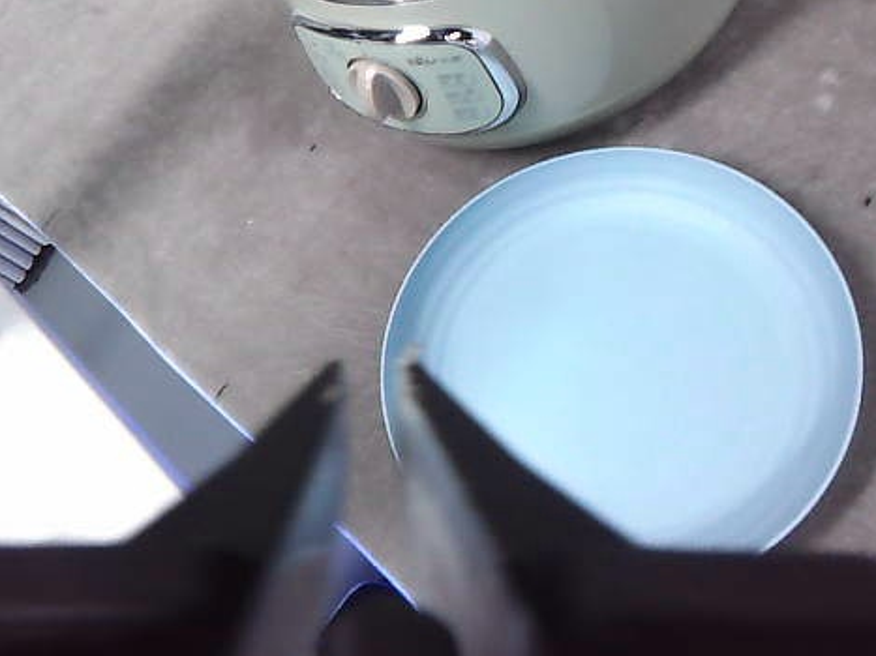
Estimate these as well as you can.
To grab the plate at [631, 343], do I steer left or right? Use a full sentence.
In this image, the plate at [631, 343] sits on the gripper's right.

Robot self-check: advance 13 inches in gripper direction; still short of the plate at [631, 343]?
No

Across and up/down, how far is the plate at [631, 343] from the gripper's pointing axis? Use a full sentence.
To line the gripper up with the plate at [631, 343] in its own frame, it should move 4.5 inches right and 4.6 inches down.

